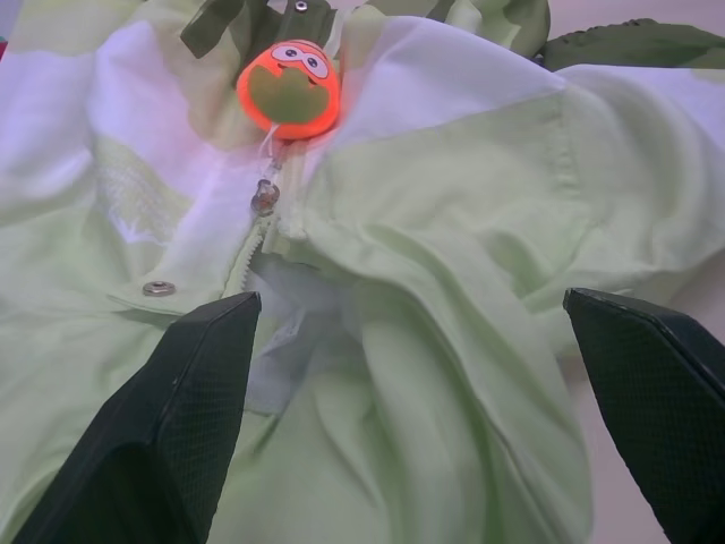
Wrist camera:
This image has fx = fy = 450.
> The spot at [585, 213] or the spot at [628, 415]: which one is nearer the camera?
the spot at [628, 415]
> Camera distance of the spot at [330, 415] in cm?
around 13.6 cm
> Along the optical axis, what's the offset from the spot at [706, 508] to the spot at [109, 217] in cm?
around 12.2 cm
> From the camera, how far is the spot at [441, 124] in cm?
around 18.4 cm
> Distance of the spot at [119, 236] from the lens in cm?
around 18.1 cm
> Can you estimate how far the spot at [628, 415] is from the spot at [119, 236] in cm?
around 18.3 cm
